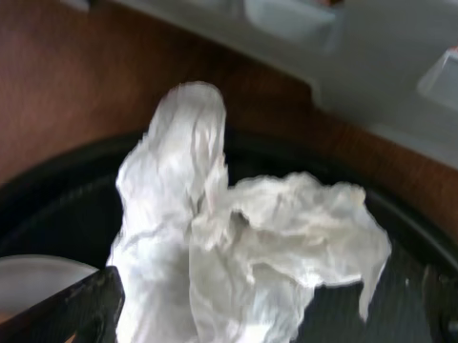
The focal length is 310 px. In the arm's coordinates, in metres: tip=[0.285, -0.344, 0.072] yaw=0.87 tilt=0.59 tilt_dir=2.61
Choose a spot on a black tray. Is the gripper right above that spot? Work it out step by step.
Black tray: at (52, 214)
Spot straight below the gripper: (282, 260)
Offset right in the picture ≈ -0.142 m
Offset up in the picture ≈ 0.018 m
Picture right, in the arm's axes = (cos(yaw), sin(yaw)) = (cos(0.87), sin(0.87)) = (0.645, 0.764)
Picture up, in the arm's axes = (-sin(yaw), cos(yaw)) = (-0.764, 0.645)
Move = offset right * picture right + offset up * picture up = -0.142 * (0.645, 0.764) + 0.018 * (-0.764, 0.645) = (-0.105, -0.097) m
New position = tip + move = (0.285, -0.344) + (-0.105, -0.097) = (0.180, -0.441) m
Length of the move = sqrt((-0.105)^2 + (-0.097)^2) = 0.143 m
Lined up (within 0.02 m)? 0.143 >= 0.02, so no
